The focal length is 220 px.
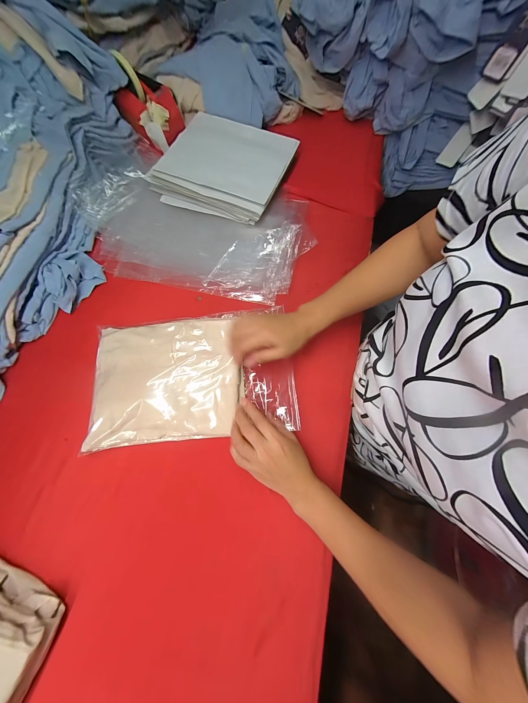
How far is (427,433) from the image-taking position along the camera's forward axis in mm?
187

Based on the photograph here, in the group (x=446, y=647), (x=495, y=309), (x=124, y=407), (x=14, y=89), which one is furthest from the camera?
(x=14, y=89)

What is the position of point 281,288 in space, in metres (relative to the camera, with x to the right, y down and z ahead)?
(0.033, -0.120, 0.424)

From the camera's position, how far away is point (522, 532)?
13.3 cm

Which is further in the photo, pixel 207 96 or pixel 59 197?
pixel 207 96

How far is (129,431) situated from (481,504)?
41.7cm

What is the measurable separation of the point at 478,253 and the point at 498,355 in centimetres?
8.1

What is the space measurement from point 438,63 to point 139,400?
819 millimetres

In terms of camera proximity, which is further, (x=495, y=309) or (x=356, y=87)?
(x=356, y=87)

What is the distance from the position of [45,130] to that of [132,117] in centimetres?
20.5

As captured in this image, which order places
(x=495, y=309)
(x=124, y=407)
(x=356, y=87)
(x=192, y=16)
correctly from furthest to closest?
(x=192, y=16)
(x=356, y=87)
(x=124, y=407)
(x=495, y=309)

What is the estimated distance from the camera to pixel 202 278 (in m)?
0.437

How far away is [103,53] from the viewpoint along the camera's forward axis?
1.486ft

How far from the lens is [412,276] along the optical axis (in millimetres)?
301

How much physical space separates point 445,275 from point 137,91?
2.442ft

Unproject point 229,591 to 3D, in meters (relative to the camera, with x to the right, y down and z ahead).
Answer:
(-0.056, 0.386, 0.359)

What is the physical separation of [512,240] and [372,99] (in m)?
0.590

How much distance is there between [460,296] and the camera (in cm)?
17.3

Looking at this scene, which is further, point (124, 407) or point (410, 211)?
point (410, 211)

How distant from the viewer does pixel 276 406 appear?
36.4 centimetres

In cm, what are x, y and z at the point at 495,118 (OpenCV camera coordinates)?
(47.0, -47.5, 45.4)

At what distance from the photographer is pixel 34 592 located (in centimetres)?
30.7

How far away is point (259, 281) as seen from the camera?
44.0cm
